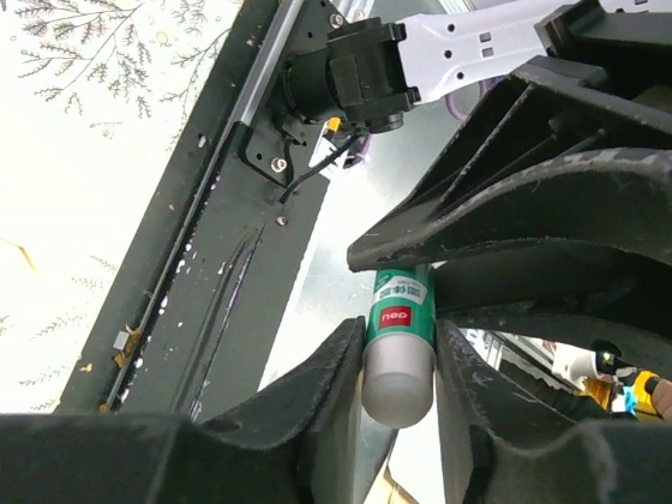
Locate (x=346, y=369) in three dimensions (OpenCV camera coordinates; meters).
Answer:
(0.002, 0.024, 0.104)

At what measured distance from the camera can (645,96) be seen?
102 mm

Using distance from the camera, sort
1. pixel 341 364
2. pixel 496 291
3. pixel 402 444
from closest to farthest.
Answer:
pixel 341 364
pixel 496 291
pixel 402 444

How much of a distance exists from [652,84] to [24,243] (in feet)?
1.26

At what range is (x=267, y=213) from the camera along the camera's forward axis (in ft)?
1.66

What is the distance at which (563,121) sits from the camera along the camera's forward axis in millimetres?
124

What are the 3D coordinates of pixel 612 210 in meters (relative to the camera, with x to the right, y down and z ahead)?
(0.049, -0.007, 0.086)

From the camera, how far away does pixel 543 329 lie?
0.443 feet

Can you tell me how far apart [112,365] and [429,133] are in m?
0.46

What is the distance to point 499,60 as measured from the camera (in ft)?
1.22

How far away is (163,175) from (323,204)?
169 millimetres

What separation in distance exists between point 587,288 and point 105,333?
1.248 feet

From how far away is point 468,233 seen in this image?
127 mm

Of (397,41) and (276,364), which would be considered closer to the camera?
(397,41)

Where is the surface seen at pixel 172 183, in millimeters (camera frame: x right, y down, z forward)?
(-133, -57, 448)

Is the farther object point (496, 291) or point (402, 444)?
point (402, 444)

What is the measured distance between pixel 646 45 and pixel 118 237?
1.278 feet

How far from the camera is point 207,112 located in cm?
47.1

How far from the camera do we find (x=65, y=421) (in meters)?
0.04

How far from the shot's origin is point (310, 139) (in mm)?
530

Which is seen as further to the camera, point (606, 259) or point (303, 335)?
point (303, 335)

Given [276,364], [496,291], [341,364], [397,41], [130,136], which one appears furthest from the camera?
[276,364]

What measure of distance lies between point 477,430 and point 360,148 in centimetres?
53.6
